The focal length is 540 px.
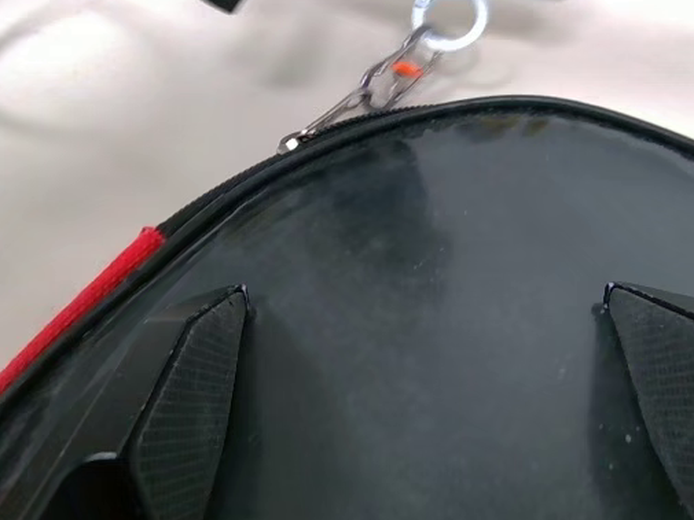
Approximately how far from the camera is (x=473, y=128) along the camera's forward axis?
0.408 ft

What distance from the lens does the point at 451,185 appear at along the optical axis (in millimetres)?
117

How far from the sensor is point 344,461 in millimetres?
87

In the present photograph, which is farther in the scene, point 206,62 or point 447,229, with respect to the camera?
point 206,62

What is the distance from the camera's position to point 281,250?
0.355 ft

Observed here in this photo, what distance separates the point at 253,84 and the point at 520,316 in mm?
99

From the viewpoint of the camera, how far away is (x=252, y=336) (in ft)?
0.326

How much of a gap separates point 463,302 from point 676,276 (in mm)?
44

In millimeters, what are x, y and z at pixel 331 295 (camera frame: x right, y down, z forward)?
(-3, 7, 104)

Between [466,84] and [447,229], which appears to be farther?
[466,84]

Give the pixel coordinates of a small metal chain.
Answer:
[386,76]

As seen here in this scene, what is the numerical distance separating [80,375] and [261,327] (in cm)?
3.0

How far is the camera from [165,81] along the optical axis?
0.156m

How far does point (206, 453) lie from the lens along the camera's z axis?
7.8 cm

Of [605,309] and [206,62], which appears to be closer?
[605,309]

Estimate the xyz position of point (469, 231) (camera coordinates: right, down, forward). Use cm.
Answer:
(2.5, -0.6, 11.1)

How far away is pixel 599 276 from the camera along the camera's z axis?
0.105 meters

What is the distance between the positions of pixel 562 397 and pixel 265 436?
51mm
